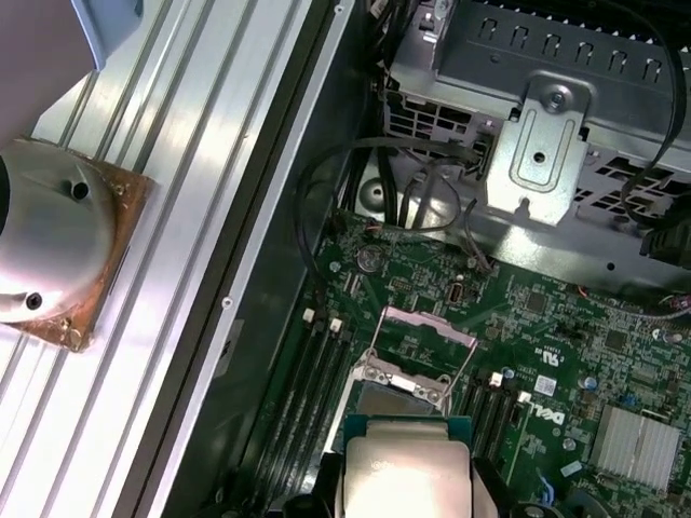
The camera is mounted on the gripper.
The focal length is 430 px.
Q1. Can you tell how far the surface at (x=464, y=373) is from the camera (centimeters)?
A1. Approx. 30.9 cm

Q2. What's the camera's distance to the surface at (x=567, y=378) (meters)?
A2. Approx. 0.306 m

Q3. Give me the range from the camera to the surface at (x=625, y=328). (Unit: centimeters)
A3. Approx. 30.8 cm

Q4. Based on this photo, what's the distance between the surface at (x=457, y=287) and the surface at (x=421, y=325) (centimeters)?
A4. Approx. 3.8 cm

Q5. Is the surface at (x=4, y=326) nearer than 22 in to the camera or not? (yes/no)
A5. Yes

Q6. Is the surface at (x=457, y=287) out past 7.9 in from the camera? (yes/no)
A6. Yes

